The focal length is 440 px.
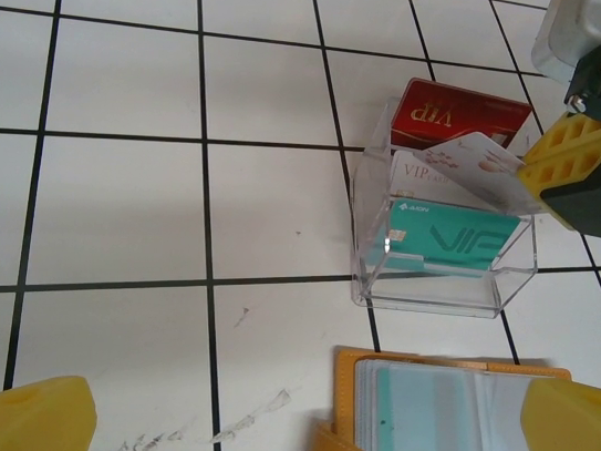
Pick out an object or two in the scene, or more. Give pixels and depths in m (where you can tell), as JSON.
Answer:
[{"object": "clear plastic box", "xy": [376, 269]}, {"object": "teal card", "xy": [454, 239], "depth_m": 0.275}, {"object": "red card", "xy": [454, 113], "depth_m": 0.281}]

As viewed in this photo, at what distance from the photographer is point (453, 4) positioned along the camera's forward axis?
0.441 meters

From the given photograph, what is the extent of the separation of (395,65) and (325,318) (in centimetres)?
23.4

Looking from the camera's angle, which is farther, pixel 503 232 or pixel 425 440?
pixel 503 232

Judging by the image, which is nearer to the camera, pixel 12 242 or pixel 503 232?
pixel 12 242

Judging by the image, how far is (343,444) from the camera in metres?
0.216

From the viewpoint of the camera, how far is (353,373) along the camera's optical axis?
0.826 ft

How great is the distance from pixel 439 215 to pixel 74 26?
282mm

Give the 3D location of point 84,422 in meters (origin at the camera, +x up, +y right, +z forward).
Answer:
(-0.042, -0.045, 0.090)

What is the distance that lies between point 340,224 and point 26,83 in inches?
8.80

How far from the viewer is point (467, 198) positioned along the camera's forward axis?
0.281 metres

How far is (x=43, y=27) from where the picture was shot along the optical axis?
305mm

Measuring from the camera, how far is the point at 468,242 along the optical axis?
0.278 m

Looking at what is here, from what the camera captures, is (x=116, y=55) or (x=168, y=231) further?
(x=116, y=55)

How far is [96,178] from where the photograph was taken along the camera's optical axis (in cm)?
26.8

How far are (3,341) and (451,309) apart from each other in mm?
262

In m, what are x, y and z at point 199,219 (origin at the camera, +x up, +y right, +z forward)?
(0.003, -0.063, 0.274)

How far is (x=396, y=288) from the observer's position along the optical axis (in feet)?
0.940
